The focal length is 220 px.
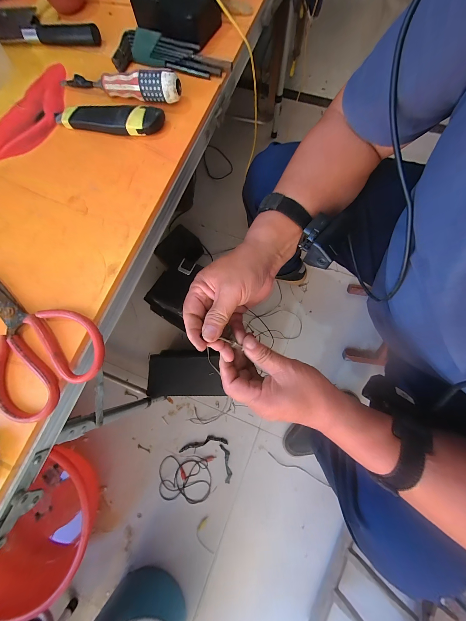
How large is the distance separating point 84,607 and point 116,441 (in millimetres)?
411

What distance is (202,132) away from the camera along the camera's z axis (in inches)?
12.92

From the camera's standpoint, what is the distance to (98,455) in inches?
26.56

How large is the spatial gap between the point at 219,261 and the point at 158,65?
34.2 cm

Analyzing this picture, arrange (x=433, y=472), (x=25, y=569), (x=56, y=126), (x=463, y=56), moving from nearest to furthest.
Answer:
(x=463, y=56)
(x=433, y=472)
(x=56, y=126)
(x=25, y=569)

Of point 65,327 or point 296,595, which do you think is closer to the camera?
point 65,327

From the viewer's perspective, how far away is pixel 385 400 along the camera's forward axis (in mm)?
271

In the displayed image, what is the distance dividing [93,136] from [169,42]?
17.8cm

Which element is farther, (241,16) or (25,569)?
(25,569)

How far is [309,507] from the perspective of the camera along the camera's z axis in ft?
2.110

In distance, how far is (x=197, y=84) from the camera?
12.88 inches

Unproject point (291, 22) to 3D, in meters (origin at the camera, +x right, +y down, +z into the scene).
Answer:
(0.159, -0.785, 0.603)

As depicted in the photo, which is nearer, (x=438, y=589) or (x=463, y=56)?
(x=463, y=56)

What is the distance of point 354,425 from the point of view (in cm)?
22.2

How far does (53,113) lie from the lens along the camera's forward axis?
0.320m

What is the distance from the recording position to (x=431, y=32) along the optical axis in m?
0.161

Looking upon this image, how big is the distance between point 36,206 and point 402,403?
0.521 meters

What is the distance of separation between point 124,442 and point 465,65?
94.1cm

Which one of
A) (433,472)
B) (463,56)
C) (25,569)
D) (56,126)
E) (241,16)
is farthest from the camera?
(25,569)

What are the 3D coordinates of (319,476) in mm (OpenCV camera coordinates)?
(258, 498, 661)

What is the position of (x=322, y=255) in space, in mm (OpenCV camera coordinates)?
(98, -61, 243)

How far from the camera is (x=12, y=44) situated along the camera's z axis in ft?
1.152

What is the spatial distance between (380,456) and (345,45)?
177.4cm
